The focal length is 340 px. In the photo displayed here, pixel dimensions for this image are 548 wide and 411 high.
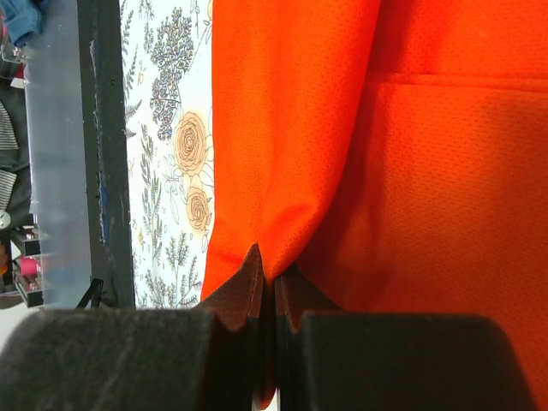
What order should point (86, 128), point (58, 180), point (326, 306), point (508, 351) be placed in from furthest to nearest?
1. point (58, 180)
2. point (86, 128)
3. point (326, 306)
4. point (508, 351)

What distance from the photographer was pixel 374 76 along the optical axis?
10.6 cm

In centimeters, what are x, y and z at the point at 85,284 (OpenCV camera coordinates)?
(-24.0, 9.6, 42.4)

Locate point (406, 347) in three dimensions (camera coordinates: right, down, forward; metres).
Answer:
(0.012, 0.013, 0.032)

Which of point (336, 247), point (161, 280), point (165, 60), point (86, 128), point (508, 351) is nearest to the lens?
point (508, 351)

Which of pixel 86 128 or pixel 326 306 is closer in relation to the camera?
pixel 326 306

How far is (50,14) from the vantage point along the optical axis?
0.468 meters

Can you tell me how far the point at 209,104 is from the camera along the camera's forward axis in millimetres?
193

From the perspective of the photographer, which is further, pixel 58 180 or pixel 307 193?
pixel 58 180

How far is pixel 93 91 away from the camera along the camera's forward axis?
0.346 metres

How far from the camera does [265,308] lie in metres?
0.093

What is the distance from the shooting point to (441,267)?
0.323 feet

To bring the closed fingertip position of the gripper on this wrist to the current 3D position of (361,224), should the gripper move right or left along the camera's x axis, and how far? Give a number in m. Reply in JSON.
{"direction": "right", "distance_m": 0.031}

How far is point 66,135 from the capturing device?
448 mm

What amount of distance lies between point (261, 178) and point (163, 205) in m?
0.132

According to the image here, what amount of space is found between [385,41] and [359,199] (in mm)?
50

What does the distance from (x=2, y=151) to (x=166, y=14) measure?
2.439 feet

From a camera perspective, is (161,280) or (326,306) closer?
(326,306)

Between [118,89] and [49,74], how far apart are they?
1.005 feet

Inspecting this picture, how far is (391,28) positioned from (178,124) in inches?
6.13

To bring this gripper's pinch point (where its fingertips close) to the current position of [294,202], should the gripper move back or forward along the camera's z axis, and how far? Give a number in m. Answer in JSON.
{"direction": "back", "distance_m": 0.046}

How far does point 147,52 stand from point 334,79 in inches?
8.12

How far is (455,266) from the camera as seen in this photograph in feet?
0.315

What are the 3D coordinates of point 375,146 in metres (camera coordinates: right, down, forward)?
(0.033, -0.020, 0.108)

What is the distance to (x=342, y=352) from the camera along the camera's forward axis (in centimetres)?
3.1

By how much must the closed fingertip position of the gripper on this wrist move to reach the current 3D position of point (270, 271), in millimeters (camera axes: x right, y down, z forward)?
(0, 1, -42)

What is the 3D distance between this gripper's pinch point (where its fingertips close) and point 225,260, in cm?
2.2
